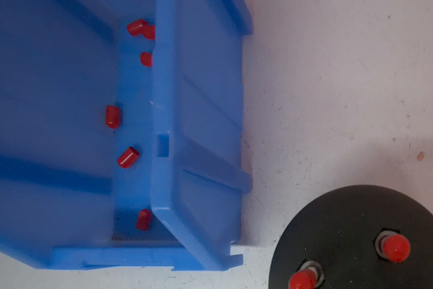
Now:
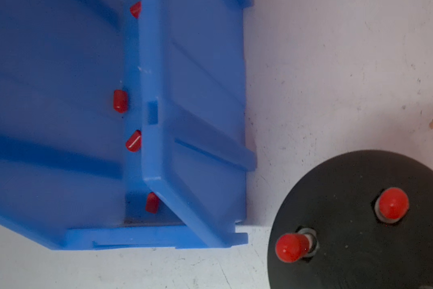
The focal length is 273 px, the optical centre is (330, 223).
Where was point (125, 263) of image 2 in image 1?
[110, 280]
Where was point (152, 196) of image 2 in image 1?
[144, 214]
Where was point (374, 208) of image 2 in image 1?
[375, 246]
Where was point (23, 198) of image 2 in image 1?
[10, 216]
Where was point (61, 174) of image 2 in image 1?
[50, 191]
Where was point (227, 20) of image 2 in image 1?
[228, 48]
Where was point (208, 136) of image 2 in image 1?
[211, 164]
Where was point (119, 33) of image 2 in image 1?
[113, 49]
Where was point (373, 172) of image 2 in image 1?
[373, 210]
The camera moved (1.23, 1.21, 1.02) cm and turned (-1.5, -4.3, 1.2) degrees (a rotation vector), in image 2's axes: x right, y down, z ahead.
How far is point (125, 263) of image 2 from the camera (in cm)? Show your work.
Same point in image 1: (110, 280)
Lens distortion: small
Corrected for the turn = (110, 280) rotated by (1.5, 4.3, -1.2) degrees = (144, 274)
Disparity in x = 144 − 125 = 19 px
Pixels from centre = 144 − 330 = -186 px
Depth = (focal length × move right − pixels from centre × move ahead) / disparity = (273 × 1.23 − (-186) × 1.02) / 19 = (335.79 − (-189.72)) / 19 = 525.51 / 19 = 27.7 cm
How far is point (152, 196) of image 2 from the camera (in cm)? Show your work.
Same point in image 1: (144, 214)
Lens distortion: small
Corrected for the turn = (144, 214) rotated by (1.5, 4.3, -1.2) degrees = (172, 211)
Disparity in x = 172 − 152 = 20 px
Pixels from centre = 172 − 330 = -158 px
Depth = (focal length × move right − pixels from centre × move ahead) / disparity = (273 × 1.23 − (-158) × 1.02) / 20 = (335.79 − (-161.16)) / 20 = 496.95 / 20 = 24.8 cm
